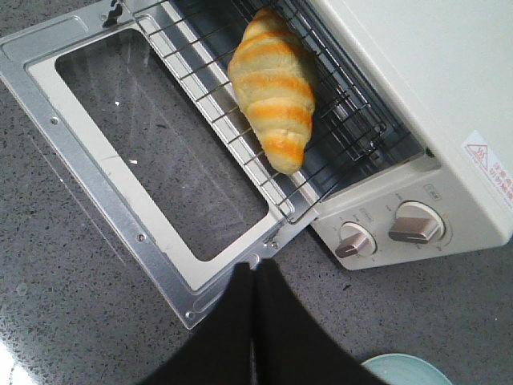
Grasp planning: width of the bread @ x=271, y=70 (inches)? Number only.
Answer:
2.8
dist the oven @ x=403, y=180 to the bread @ x=271, y=70 (inches)? Number only.
Answer:
5.3
Determine the length of the bread @ x=271, y=70. Use inches. Number only.
Answer:
4.5
